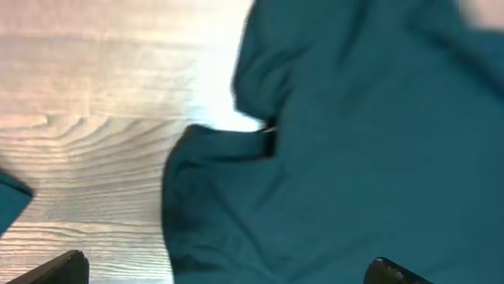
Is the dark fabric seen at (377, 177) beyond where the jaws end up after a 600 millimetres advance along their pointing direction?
Nope.

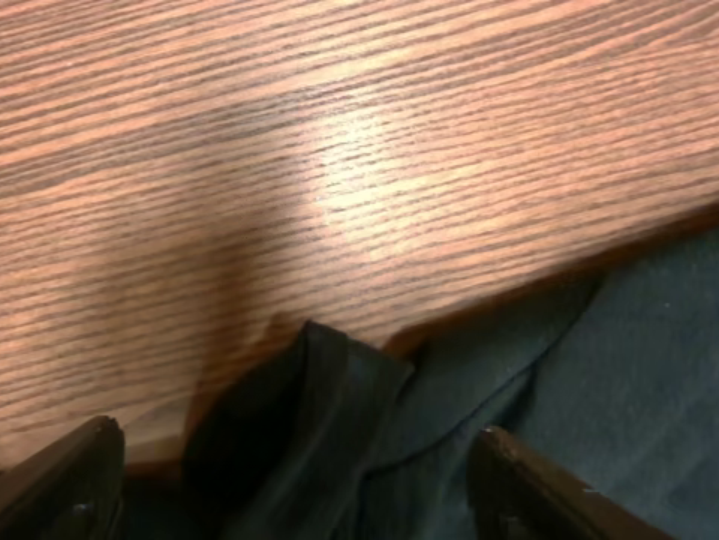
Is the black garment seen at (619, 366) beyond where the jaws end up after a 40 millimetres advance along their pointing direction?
Yep.

